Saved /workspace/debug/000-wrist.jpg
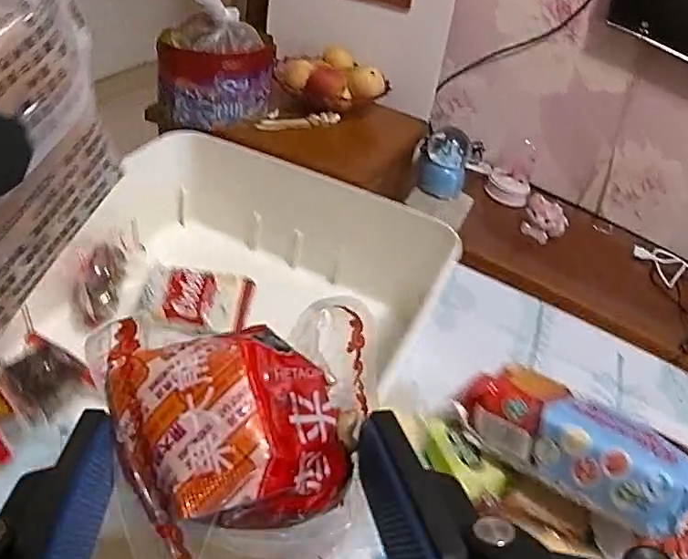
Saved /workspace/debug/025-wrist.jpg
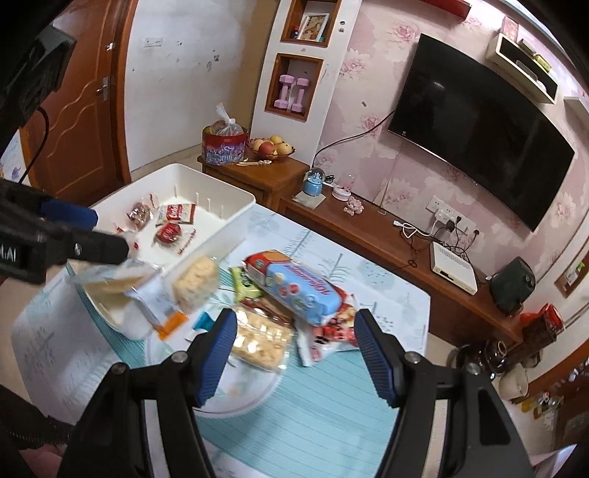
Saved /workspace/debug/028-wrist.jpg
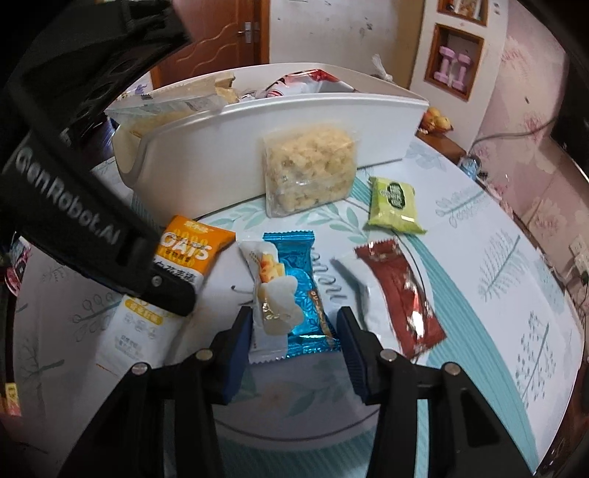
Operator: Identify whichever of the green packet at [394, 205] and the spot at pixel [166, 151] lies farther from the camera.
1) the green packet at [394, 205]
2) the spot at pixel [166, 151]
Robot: 1)
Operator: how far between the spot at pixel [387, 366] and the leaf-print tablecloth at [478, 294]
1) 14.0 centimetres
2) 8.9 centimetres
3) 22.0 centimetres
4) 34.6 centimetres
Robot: 1)
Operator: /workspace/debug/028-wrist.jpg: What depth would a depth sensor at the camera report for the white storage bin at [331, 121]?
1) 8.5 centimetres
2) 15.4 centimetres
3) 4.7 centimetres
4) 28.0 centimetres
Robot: 2)
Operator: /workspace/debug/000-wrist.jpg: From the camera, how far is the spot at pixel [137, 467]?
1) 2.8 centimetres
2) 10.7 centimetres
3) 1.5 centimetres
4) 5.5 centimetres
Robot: 2)
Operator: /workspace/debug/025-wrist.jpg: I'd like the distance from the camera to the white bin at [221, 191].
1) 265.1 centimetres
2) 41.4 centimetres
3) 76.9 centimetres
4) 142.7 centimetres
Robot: 2)
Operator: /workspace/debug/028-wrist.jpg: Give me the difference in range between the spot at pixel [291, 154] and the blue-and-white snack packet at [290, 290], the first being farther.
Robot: 2.2 centimetres
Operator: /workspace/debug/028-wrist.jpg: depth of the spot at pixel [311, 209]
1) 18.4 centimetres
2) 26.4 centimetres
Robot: 1)
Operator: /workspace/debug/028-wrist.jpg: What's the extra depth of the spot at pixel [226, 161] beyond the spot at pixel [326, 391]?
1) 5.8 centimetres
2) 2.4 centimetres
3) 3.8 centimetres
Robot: 3)
